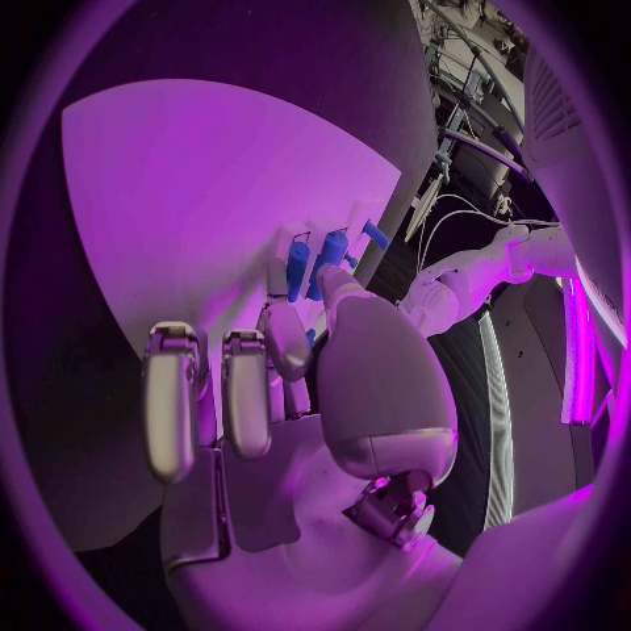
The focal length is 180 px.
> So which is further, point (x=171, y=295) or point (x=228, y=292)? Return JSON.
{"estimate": "point (x=228, y=292)"}
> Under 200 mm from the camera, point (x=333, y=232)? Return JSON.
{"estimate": true}
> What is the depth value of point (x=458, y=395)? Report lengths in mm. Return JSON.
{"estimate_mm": 1110}
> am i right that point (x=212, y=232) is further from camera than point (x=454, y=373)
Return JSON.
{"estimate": false}
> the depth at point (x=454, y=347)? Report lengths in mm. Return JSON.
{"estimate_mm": 1393}
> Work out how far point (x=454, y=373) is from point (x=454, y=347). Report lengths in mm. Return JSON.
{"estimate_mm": 288}
